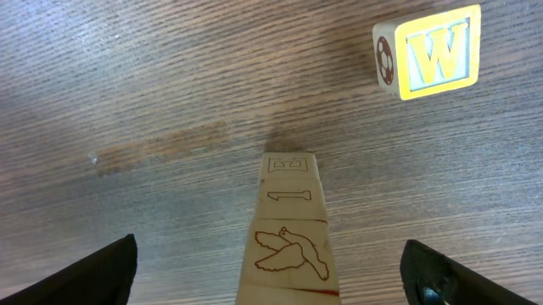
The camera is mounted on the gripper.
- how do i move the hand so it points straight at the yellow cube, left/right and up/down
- The alignment correction needed for the yellow cube in the tool frame is 2.4 in to the right and 2.6 in up.
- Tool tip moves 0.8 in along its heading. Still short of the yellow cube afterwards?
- yes
